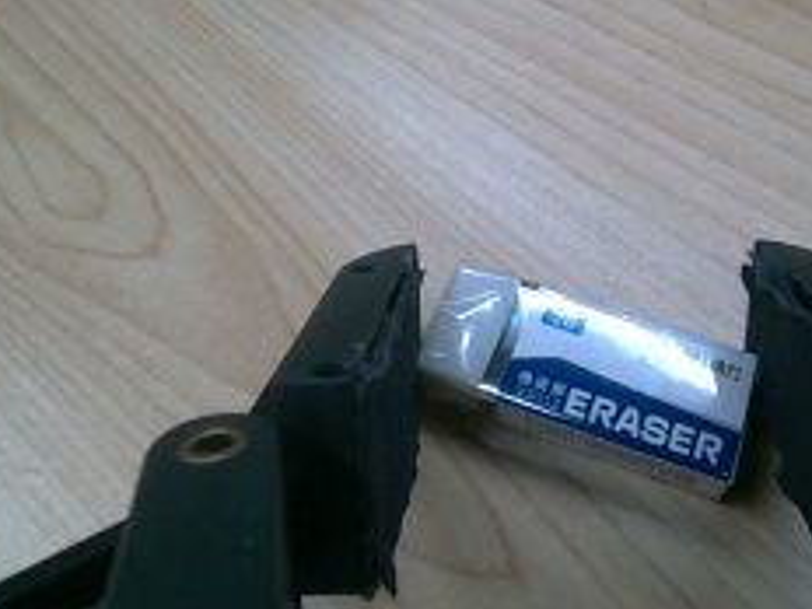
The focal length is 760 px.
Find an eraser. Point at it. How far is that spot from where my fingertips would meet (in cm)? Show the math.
Where the fingertips would meet: pixel (583, 306), depth ≈ 11.2 cm
Eraser: pixel (610, 383), depth ≈ 8.2 cm
Forward = object depth − fingertip depth = 8.2 − 11.2 = -3.0 cm
Right of the fingertips ≈ 0.1 cm
Down from the fingertips ≈ 0.6 cm
Total distance = √(forward² + right² + down²) = √((-3.0)² + 0.1² + 0.6²) = 3.1 cm
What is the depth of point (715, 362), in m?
0.083
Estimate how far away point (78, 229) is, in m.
0.127
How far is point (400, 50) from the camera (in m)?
0.147
